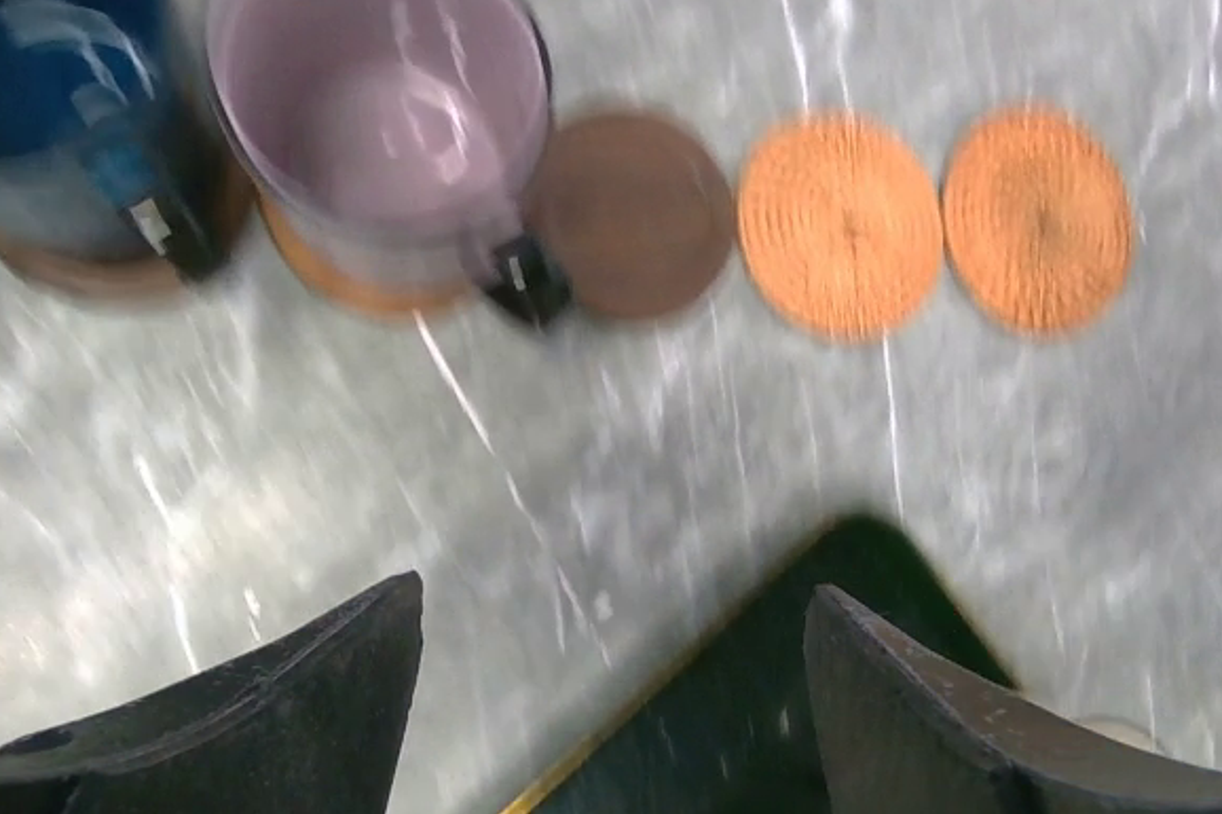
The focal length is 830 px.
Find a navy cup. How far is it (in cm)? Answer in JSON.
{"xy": [68, 106], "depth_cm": 26.4}
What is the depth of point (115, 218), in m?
0.24
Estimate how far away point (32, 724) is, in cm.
27.2
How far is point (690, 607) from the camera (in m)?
0.34
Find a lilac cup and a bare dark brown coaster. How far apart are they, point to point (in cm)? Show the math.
Lilac cup: at (385, 117), depth ~ 28.2 cm
Bare dark brown coaster: at (633, 212), depth ~ 32.8 cm
Offset in the image plane ~ 8.6 cm
Depth offset = 32.8 - 28.2 = 4.6 cm
Total distance = sqrt(offset in the image plane**2 + depth offset**2) = sqrt(8.6**2 + 4.6**2) = 9.8 cm
